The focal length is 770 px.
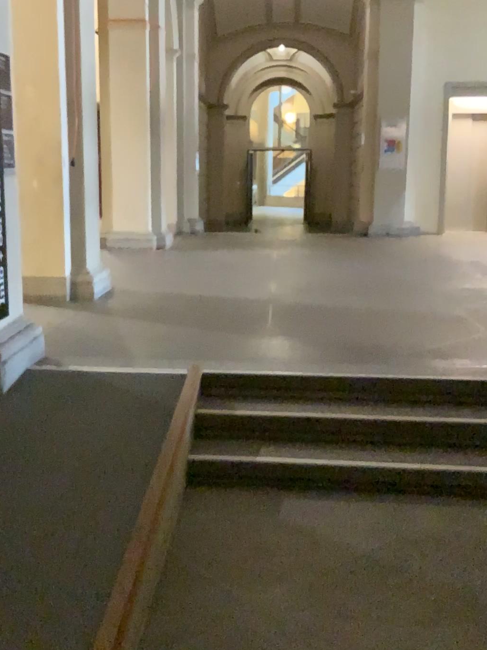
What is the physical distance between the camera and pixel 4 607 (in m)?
2.43

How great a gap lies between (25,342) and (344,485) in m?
1.94

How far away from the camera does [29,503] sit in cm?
303

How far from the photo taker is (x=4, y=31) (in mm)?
4128

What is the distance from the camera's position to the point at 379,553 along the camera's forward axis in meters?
3.25

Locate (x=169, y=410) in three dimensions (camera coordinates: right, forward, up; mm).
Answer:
(-379, 3914, -434)

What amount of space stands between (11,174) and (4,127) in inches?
10.9

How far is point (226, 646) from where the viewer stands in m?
2.63

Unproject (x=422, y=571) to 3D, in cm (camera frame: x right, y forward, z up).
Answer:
(71, 313, -97)

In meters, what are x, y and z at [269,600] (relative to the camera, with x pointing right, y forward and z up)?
(0.09, 2.90, -1.01)

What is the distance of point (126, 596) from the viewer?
8.01 feet

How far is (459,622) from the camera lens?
2802 mm

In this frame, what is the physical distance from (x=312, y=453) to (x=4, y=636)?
81.6 inches

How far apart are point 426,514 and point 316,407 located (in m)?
0.95

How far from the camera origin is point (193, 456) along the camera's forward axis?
4085 mm

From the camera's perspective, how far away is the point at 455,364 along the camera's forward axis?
466 centimetres
